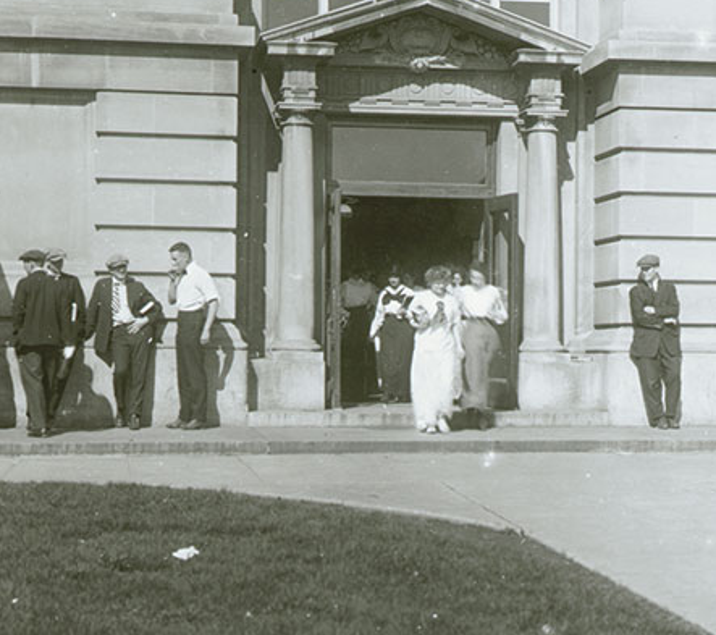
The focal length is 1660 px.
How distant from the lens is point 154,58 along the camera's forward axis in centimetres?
1975

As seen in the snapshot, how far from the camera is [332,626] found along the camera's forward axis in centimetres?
760

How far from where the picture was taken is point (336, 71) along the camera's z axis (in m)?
21.0

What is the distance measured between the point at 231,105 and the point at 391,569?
1170 cm

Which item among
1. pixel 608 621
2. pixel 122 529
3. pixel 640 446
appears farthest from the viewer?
pixel 640 446

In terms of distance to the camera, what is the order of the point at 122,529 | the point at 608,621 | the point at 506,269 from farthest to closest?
1. the point at 506,269
2. the point at 122,529
3. the point at 608,621

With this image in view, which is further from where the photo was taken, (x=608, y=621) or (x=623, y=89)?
(x=623, y=89)

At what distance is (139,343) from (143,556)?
9.57m

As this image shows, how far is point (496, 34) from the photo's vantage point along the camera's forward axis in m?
20.9

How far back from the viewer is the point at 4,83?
19.6m

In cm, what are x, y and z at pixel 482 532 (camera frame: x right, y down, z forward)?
(80, 137, 1062)

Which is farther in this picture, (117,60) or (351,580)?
(117,60)

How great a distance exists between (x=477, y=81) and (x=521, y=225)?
1954 mm

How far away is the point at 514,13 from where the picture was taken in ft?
72.3

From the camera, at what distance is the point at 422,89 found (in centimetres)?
2130

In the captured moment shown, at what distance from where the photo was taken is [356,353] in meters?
25.2

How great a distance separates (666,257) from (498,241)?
2.20 m

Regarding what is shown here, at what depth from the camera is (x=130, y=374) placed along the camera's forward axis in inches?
744

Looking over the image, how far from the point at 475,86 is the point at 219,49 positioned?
11.6 feet

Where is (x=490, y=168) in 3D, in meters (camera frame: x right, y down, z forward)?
(1.73, -1.95, 21.57)

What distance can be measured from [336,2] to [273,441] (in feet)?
24.7

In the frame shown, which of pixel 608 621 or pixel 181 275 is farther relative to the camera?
pixel 181 275

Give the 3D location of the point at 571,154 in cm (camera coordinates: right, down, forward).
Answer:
(282, -216, 2177)
